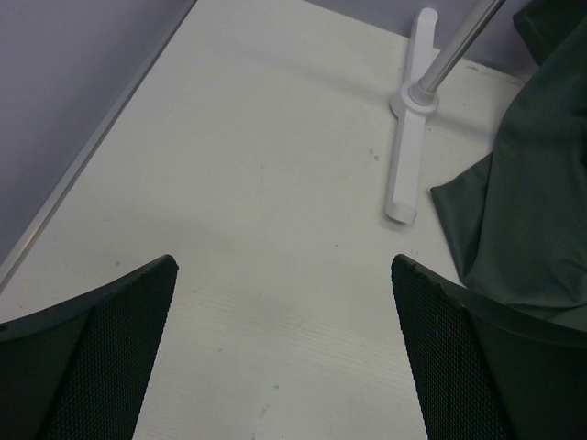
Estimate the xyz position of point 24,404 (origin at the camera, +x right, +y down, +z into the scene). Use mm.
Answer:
(-52, 34, 67)

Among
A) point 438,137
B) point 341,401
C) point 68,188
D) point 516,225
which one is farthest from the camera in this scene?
point 438,137

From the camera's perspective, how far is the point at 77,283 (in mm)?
334

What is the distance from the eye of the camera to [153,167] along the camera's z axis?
39.5cm

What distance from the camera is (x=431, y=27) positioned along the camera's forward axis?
1.766ft

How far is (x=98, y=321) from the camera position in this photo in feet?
0.29

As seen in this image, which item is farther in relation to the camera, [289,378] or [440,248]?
[440,248]

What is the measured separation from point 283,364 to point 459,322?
0.896 feet

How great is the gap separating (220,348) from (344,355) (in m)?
0.12

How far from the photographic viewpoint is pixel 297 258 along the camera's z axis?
1.243ft

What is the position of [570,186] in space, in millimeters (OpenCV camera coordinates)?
(339, -45, 440)

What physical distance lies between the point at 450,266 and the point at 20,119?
0.47 metres

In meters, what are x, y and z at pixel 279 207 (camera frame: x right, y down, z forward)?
(-0.022, -0.017, 0.400)

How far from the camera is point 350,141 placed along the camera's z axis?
0.45 metres

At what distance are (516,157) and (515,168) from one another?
0.02 meters

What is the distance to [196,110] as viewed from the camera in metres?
0.43

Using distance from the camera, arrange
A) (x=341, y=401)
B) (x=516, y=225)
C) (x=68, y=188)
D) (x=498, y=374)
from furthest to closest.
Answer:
1. (x=516, y=225)
2. (x=68, y=188)
3. (x=341, y=401)
4. (x=498, y=374)

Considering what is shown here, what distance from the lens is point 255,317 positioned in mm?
348

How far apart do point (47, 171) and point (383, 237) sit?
37.4cm

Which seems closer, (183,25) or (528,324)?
(528,324)

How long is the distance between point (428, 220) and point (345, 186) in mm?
107

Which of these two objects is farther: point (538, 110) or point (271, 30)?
point (271, 30)

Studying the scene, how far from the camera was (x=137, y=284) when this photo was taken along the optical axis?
111 millimetres
